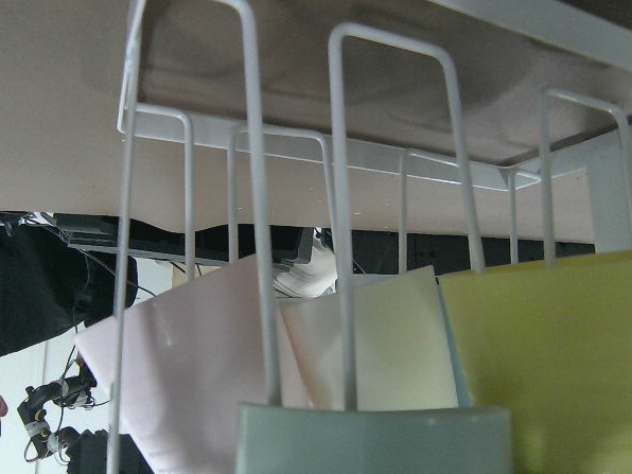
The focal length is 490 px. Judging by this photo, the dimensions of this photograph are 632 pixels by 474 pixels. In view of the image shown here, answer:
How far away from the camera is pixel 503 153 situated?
0.917ft

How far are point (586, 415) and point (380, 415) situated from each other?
0.184 ft

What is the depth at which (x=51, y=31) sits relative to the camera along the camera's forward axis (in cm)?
16.3

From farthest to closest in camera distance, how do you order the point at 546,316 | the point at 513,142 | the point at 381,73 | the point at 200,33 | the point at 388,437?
the point at 513,142 > the point at 381,73 > the point at 200,33 > the point at 546,316 > the point at 388,437

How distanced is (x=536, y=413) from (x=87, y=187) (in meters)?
0.333

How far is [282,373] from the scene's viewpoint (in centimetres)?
18.6

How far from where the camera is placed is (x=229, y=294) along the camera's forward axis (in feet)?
0.566

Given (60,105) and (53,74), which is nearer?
(53,74)

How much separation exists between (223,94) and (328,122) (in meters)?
0.053

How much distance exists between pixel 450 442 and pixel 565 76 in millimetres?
156

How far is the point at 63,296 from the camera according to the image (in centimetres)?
144.7

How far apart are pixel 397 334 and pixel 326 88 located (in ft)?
0.338

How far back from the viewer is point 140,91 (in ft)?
0.667

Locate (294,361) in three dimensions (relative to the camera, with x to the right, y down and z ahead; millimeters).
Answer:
(-8, 48, 189)

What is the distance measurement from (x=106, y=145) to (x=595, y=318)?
0.249 meters

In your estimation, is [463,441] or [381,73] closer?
[463,441]

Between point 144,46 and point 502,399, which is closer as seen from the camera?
point 502,399

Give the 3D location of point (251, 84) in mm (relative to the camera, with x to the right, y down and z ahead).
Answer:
(-17, -40, 130)

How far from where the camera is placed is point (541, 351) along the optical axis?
123 millimetres

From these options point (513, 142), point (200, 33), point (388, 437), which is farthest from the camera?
point (513, 142)

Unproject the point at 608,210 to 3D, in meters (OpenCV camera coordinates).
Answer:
(0.148, -0.013, 0.246)

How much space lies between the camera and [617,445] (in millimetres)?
113

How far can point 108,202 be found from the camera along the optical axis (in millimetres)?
405
